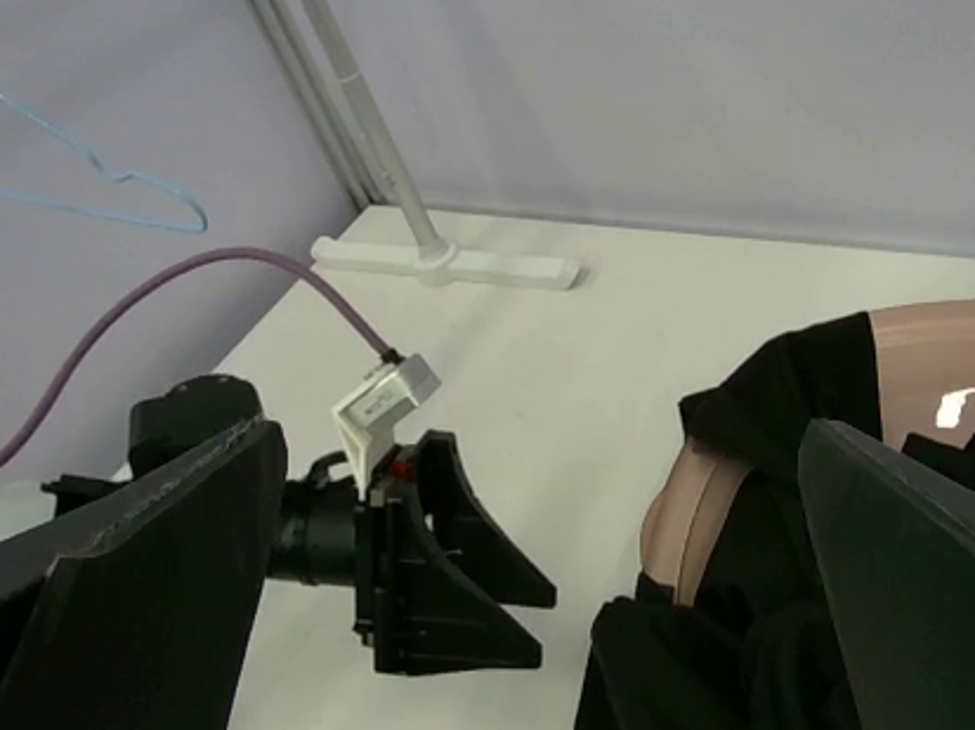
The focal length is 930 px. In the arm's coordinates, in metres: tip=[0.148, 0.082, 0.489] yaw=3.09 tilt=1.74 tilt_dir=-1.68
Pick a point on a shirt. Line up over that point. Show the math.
Shirt: pixel (728, 688)
Where the gripper would land: below the image
Offset right in the image ≈ -0.014 m
Offset up in the image ≈ 0.151 m
Image right, in the arm's axes = (cos(yaw), sin(yaw)) = (cos(3.09), sin(3.09)) = (-0.999, 0.052)
Image up, in the arm's axes = (-sin(yaw), cos(yaw)) = (-0.052, -0.999)
Move = offset right × image right + offset up × image up = -0.014 × (-0.999, 0.052) + 0.151 × (-0.052, -0.999) = (0.006, -0.152) m
Goal = tip + move = (0.148, 0.082) + (0.006, -0.152) = (0.154, -0.070) m
Length of the move = √(0.006² + (-0.152)²) = 0.152 m
Lined up before moving (within 0.02 m)? 0.152 ≥ 0.02, so no
